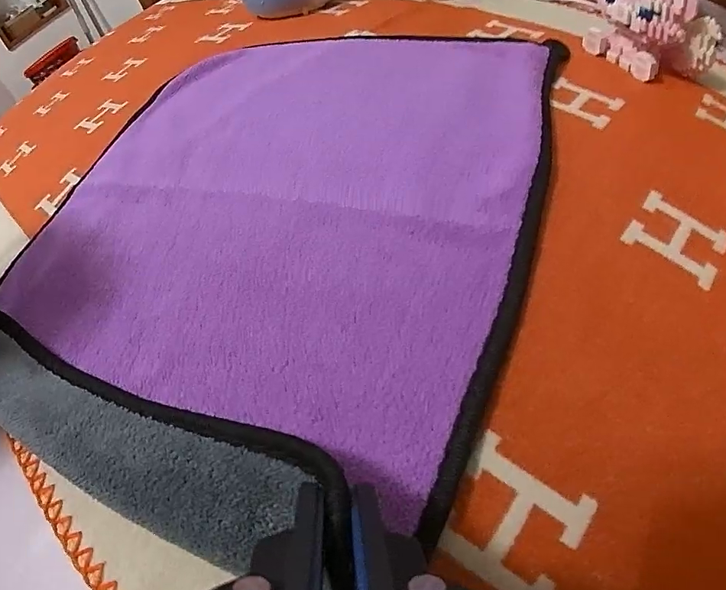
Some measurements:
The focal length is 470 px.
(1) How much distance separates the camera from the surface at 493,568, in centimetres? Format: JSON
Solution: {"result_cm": 11.8}
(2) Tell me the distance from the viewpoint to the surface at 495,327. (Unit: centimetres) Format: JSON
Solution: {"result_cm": 16.1}
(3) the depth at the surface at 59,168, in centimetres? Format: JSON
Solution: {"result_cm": 32.0}
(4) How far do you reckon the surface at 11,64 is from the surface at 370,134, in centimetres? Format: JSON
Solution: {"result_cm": 177.9}
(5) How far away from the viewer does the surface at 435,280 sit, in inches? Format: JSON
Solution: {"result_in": 7.0}
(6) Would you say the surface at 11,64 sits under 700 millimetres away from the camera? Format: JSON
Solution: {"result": false}
